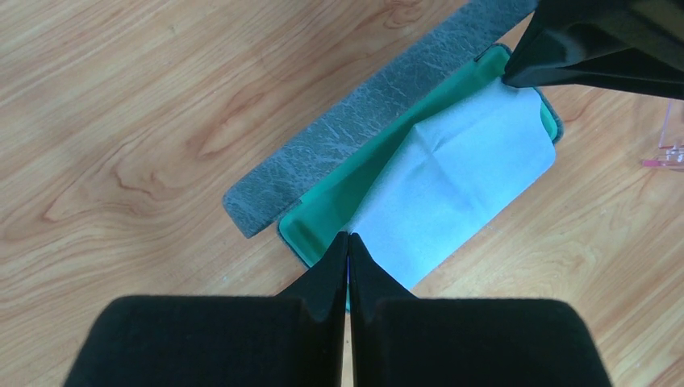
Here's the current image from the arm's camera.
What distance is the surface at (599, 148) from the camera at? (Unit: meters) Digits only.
0.220

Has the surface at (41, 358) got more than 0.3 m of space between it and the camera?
No

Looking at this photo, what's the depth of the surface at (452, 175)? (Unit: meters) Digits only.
0.174

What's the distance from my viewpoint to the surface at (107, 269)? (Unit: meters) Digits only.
0.182

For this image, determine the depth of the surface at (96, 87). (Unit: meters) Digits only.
0.178

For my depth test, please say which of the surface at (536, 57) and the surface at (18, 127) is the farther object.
surface at (18, 127)

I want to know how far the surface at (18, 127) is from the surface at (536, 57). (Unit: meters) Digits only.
0.239

